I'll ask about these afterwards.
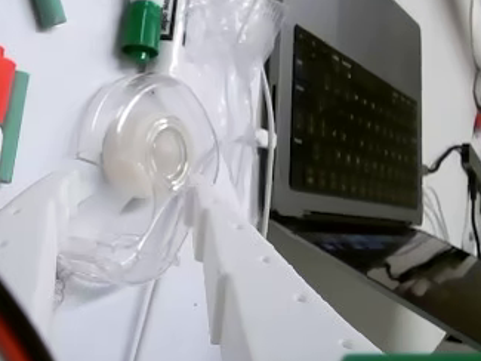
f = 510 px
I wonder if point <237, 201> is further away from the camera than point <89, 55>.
yes
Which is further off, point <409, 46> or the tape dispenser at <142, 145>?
Point <409, 46> is the more distant one.
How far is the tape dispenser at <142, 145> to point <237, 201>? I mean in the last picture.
I get 10.6 cm.
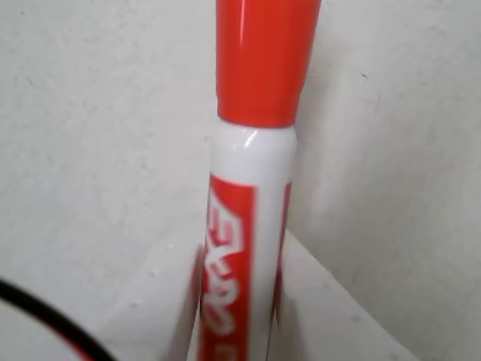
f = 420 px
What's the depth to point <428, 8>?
9.7 cm from the camera.
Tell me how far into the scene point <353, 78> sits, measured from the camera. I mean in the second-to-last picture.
Point <353, 78> sits about 44.3 cm away.
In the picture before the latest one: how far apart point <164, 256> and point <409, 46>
About 44.5 cm.
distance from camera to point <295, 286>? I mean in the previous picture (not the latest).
10.1 cm.
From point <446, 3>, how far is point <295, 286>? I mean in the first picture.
Somewhere around 77.9 cm.
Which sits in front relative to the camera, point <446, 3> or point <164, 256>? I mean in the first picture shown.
Point <164, 256> is in front.
